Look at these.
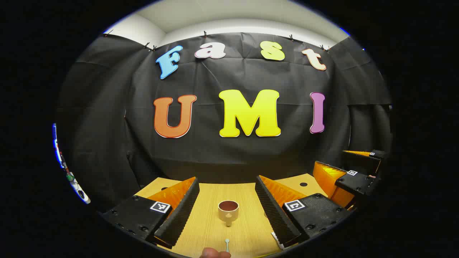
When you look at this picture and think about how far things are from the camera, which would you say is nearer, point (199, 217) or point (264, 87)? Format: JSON {"estimate": "point (199, 217)"}
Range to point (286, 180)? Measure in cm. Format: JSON {"estimate_cm": 59.2}
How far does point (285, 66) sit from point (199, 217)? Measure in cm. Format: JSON {"estimate_cm": 107.8}
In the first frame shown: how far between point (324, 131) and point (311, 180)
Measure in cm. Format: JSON {"estimate_cm": 36.3}
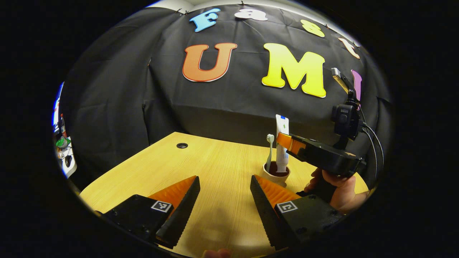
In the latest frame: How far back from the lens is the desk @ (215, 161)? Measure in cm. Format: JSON {"estimate_cm": 38.8}
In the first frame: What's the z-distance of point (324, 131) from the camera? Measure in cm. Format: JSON {"estimate_cm": 55.5}
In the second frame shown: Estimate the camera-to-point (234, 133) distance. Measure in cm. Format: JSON {"estimate_cm": 54.7}
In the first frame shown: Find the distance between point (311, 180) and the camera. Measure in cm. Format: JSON {"estimate_cm": 52.6}
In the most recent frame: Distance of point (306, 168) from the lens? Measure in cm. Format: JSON {"estimate_cm": 35.6}
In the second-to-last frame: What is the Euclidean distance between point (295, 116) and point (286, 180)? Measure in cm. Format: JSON {"estimate_cm": 44.2}
